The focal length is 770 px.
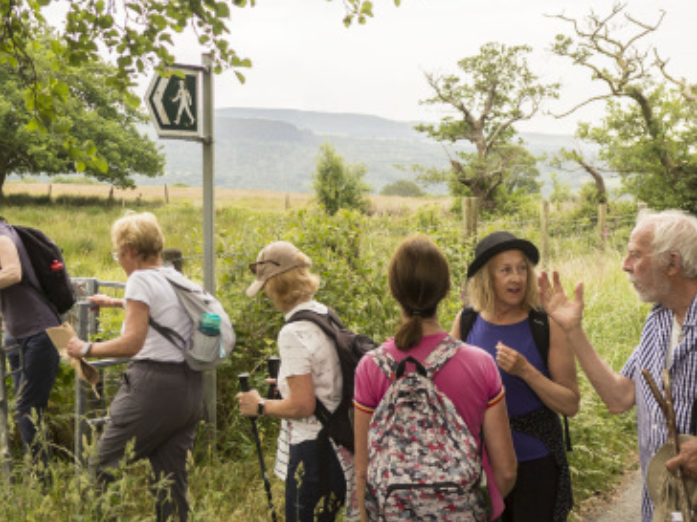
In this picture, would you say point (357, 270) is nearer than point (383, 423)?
No

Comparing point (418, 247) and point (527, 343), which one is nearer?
point (418, 247)

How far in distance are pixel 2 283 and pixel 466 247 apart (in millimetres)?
5986

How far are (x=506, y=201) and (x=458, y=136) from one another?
28.1ft

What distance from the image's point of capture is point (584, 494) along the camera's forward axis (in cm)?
568

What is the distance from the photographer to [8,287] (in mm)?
4584

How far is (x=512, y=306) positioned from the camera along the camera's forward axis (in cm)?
313

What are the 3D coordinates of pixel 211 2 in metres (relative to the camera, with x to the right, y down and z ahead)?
(-0.78, -1.44, 4.39)

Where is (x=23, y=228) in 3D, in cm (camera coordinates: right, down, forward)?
(-208, -20, 479)

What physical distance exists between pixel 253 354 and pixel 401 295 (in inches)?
137

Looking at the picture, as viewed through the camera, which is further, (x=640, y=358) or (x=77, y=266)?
(x=77, y=266)

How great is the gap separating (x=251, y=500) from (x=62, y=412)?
1.58 metres

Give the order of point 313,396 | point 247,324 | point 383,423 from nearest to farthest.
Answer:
point 383,423, point 313,396, point 247,324

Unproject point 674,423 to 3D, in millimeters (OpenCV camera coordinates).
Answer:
(1036, 528, 2492)

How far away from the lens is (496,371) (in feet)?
8.29

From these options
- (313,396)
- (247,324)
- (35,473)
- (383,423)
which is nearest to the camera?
(383,423)

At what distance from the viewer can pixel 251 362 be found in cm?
580

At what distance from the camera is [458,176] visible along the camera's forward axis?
49.3 metres

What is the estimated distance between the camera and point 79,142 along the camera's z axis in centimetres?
421

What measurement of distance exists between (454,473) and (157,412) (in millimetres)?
1821

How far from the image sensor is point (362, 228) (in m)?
6.60

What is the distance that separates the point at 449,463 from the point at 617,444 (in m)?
4.73

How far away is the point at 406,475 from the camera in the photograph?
2.35 meters
